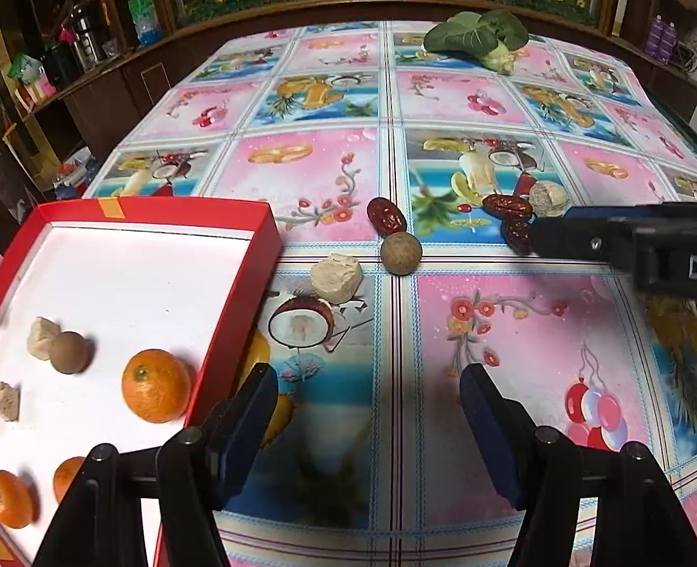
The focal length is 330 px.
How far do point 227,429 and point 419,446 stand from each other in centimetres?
8.5

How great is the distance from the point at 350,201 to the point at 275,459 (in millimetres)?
159

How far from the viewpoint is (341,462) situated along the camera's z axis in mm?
126

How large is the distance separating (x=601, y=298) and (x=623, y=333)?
0.026 m

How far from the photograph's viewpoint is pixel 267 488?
12.1 centimetres

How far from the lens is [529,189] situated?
0.210 m

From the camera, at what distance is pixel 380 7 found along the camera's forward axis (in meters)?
0.880

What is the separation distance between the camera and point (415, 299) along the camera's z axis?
0.554ft

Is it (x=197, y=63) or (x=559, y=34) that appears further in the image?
(x=197, y=63)

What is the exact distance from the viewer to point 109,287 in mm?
176

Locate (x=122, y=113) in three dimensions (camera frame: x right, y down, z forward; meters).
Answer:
(-0.996, -0.726, 1.061)

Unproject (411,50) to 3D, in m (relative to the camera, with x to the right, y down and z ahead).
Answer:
(0.085, -0.335, 0.388)

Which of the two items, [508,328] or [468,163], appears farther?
[468,163]

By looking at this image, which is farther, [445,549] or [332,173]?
[332,173]

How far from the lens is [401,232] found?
16.9cm

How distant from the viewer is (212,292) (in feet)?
0.549

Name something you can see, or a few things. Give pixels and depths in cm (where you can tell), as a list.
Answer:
- red tray [243, 304]: 14.7 cm
- brown longan [68, 353]
- green leafy vegetable [476, 36]: 31.9 cm

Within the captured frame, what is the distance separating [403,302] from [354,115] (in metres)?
0.197
